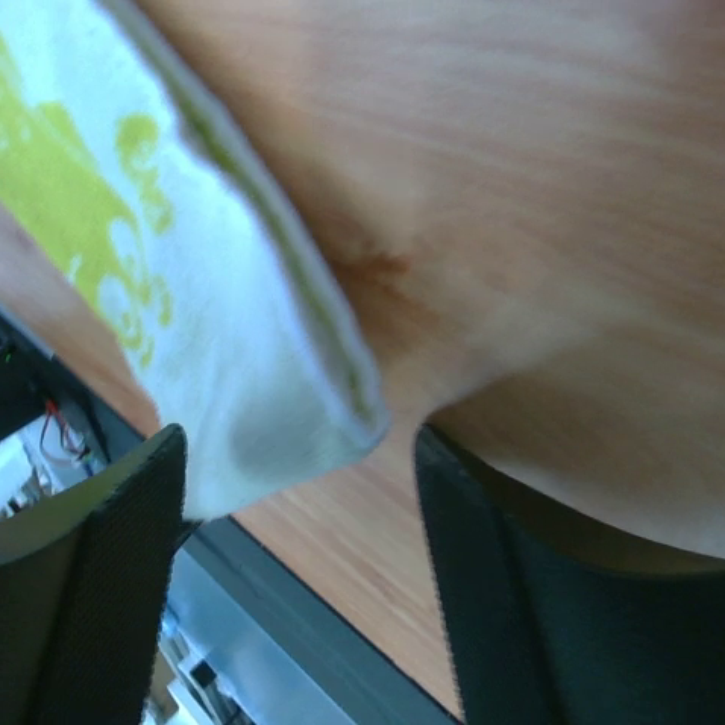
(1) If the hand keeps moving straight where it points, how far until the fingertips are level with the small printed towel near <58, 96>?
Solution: 7.9 cm in the pointing direction.
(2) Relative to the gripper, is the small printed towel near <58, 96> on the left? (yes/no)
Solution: yes
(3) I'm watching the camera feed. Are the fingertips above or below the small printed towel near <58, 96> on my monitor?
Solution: The fingertips appear below the small printed towel near <58, 96> in the picture.
